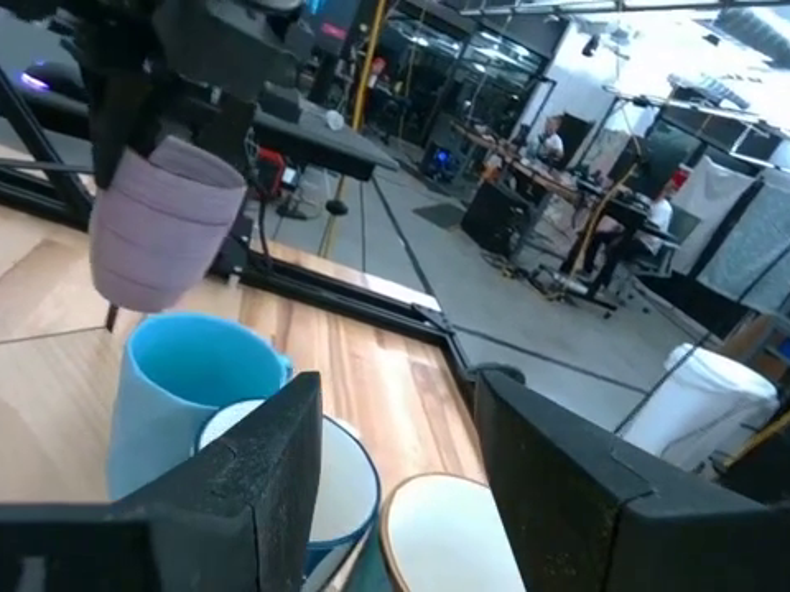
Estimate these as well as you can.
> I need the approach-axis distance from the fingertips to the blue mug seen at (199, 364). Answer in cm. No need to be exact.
21 cm more.
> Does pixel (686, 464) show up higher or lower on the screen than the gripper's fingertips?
Pixel (686, 464) is lower in the camera image.
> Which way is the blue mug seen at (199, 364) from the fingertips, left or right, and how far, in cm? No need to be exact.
From here, 11 cm left.
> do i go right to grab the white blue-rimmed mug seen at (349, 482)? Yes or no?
No
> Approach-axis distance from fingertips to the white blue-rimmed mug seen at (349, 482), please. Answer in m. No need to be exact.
0.10 m in the pointing direction.
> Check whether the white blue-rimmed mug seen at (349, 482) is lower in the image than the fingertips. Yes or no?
Yes.
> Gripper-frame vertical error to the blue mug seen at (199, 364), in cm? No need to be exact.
Move 10 cm down.
